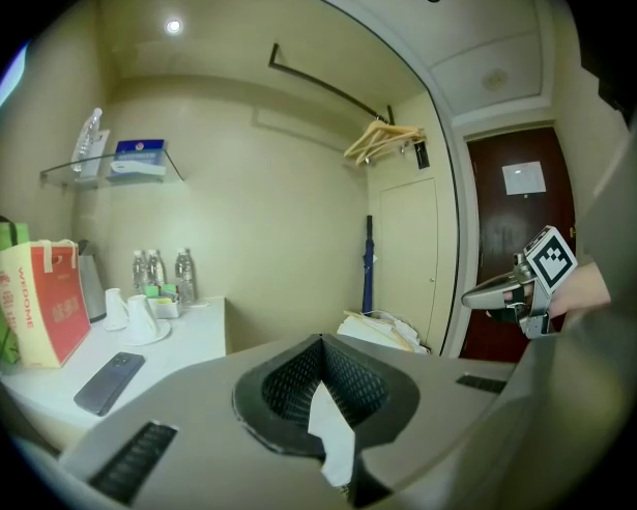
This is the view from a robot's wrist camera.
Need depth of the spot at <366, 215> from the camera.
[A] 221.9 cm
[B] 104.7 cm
B
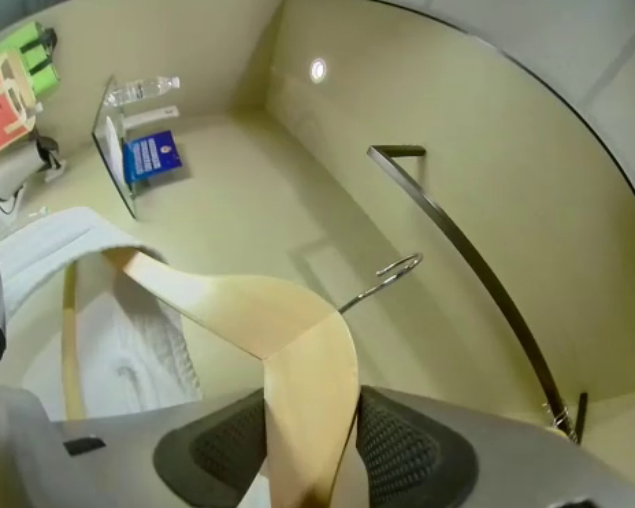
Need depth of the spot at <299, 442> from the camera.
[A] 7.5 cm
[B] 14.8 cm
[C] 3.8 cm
A
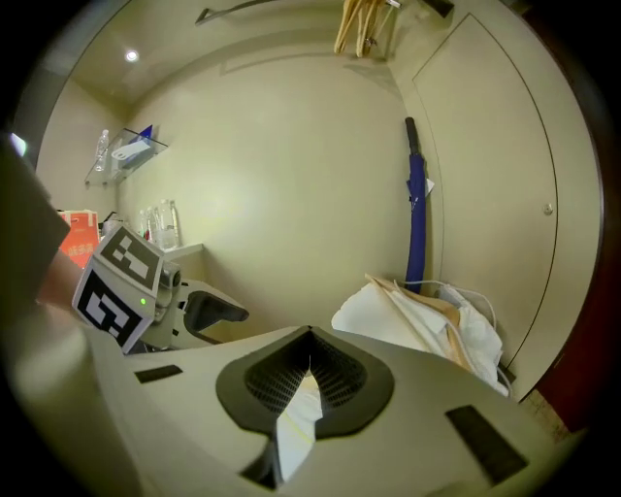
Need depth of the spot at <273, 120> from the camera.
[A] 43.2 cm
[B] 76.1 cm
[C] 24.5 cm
A
